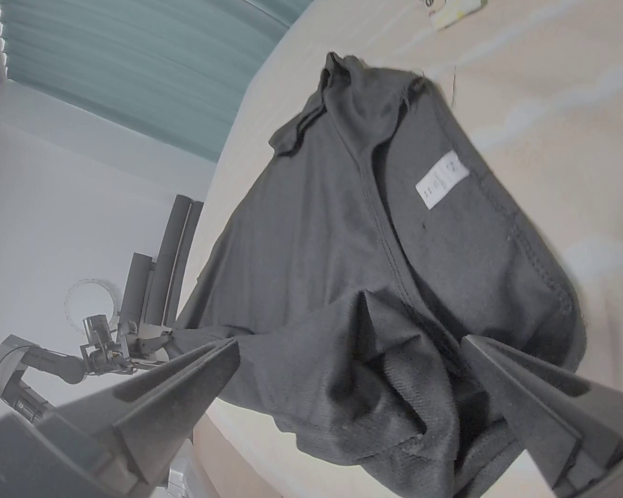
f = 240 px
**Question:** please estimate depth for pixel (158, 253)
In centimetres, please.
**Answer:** 207.2cm

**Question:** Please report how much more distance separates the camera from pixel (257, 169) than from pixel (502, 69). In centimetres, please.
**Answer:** 34.1cm

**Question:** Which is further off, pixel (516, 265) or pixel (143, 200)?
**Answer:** pixel (143, 200)

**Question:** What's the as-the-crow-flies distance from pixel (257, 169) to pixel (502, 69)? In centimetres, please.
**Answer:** 40.6cm

